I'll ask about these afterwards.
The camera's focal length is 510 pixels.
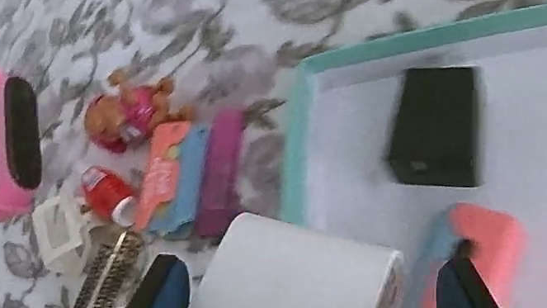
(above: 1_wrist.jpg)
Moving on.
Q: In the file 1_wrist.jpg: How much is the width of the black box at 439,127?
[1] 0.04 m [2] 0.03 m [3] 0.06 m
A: 1
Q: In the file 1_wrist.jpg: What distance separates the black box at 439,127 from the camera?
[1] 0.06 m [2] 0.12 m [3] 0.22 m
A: 3
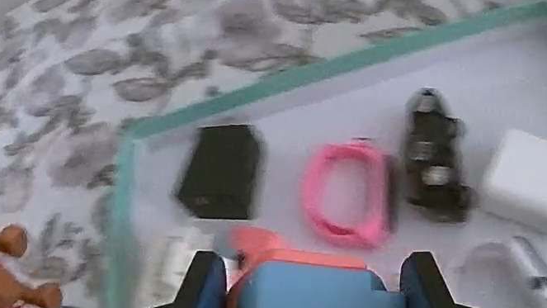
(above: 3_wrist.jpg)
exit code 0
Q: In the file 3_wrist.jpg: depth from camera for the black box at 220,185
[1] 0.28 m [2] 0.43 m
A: 1
